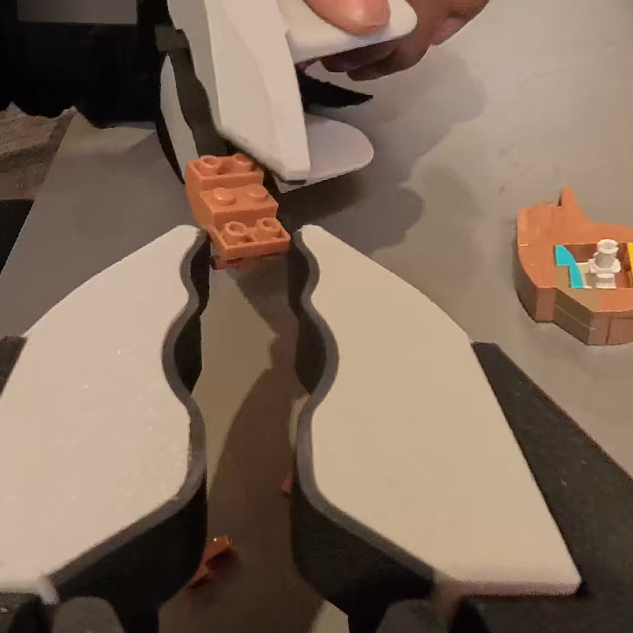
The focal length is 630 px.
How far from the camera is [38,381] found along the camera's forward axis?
8.4 cm

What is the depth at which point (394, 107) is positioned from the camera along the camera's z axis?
0.285 m

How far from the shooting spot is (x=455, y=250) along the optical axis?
225 mm

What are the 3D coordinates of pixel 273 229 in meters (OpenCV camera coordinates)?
(-0.010, -0.019, 0.134)

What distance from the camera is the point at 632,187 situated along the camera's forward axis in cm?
22.1

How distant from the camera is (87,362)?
88 mm

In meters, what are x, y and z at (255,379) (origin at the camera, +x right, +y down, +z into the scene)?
(-0.021, 0.020, 0.213)

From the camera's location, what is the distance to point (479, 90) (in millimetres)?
275

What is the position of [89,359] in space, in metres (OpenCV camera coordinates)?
(-0.033, 0.006, 0.088)

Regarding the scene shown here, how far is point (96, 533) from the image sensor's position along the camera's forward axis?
66mm

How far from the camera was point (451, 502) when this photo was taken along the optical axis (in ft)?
0.245

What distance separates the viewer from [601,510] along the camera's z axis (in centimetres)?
7.6
